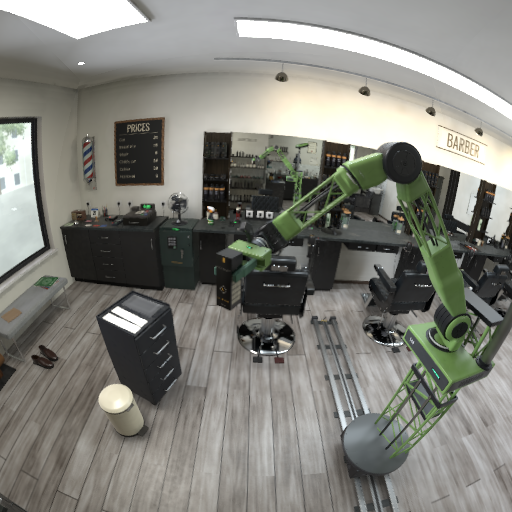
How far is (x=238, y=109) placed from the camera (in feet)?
9.21

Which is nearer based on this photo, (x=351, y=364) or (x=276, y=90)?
(x=351, y=364)

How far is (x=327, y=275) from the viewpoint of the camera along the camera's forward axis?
3.39m

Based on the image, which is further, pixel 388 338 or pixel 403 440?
pixel 388 338

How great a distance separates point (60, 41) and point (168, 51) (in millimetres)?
1024

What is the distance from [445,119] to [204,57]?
3.33 m

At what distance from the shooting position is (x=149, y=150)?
296.7 centimetres

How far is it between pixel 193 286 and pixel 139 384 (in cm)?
180.6

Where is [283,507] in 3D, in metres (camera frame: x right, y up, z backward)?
(0.169, -1.549, -1.063)

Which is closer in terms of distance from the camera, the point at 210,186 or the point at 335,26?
the point at 335,26

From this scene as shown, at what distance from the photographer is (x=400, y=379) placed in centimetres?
205.3

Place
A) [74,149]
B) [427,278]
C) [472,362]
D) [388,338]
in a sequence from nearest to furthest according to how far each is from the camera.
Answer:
1. [472,362]
2. [427,278]
3. [388,338]
4. [74,149]

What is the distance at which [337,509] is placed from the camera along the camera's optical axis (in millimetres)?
1021

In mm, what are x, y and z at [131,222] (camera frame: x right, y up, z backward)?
(-1494, 402, -2864)

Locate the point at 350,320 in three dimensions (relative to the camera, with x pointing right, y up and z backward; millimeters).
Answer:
(1141, -779, -2939)

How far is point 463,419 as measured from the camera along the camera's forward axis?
148.8cm

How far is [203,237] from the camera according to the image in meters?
3.17

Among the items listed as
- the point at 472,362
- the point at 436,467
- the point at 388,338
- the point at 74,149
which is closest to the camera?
the point at 472,362

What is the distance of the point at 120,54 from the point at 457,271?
9.596 feet

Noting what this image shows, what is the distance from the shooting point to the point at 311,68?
2.23 metres

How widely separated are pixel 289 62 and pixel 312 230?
197.3cm

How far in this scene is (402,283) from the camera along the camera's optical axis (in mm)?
2160

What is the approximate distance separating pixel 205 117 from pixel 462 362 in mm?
3311
